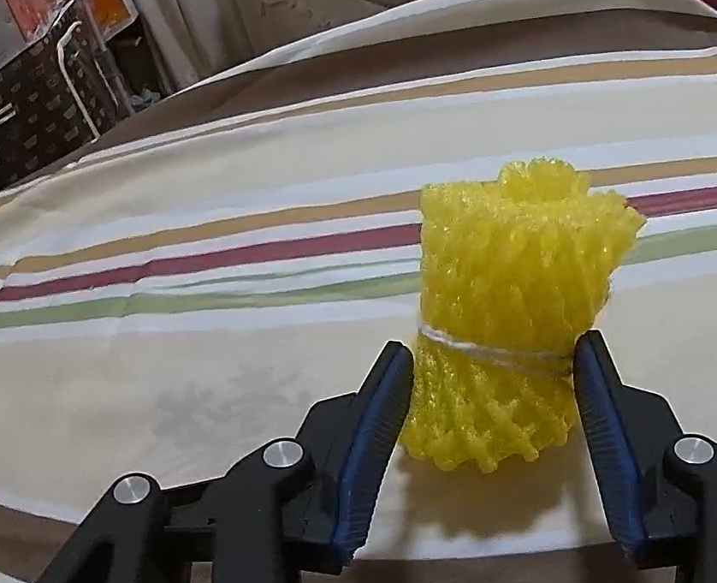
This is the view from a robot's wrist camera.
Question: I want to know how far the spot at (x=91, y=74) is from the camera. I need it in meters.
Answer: The z-distance from the camera to the spot at (x=91, y=74) is 1.042 m.

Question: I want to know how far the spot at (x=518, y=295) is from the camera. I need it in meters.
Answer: The z-distance from the camera to the spot at (x=518, y=295) is 0.107 m.

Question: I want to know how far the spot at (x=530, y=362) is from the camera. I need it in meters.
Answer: The z-distance from the camera to the spot at (x=530, y=362) is 0.112 m.

